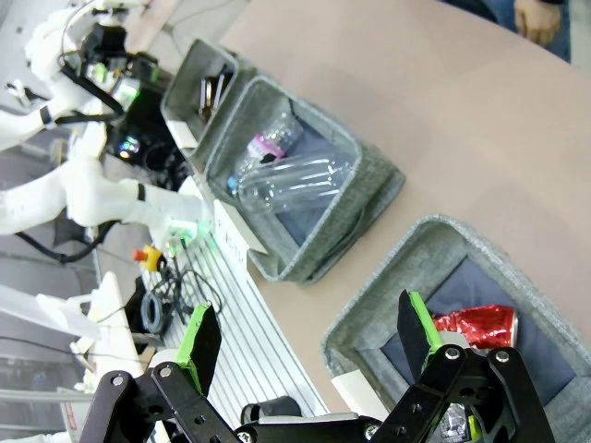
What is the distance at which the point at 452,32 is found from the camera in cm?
43.3

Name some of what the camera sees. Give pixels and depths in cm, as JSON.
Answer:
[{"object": "red can", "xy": [476, 327], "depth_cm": 29.6}]

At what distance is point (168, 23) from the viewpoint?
5.505ft

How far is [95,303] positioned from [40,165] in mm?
4412

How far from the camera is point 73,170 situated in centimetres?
71.3

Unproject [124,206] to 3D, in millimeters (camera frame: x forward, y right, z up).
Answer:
(822, -458, 59)

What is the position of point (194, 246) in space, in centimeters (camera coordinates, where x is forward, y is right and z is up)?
(95.8, -29.7, -5.5)

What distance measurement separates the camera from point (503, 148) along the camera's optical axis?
1.196ft

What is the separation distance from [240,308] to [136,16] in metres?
2.495

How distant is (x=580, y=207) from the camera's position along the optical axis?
0.290m

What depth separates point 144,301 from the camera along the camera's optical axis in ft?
3.346

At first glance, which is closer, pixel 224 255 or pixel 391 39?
pixel 391 39

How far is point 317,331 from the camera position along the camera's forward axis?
488 mm

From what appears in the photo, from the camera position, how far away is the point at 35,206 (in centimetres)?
66.4

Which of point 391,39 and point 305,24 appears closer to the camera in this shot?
point 391,39

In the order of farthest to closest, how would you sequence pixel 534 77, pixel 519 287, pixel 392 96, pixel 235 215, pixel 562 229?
pixel 235 215, pixel 392 96, pixel 534 77, pixel 562 229, pixel 519 287

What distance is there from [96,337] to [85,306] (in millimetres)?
207

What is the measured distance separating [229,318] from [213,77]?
612 mm
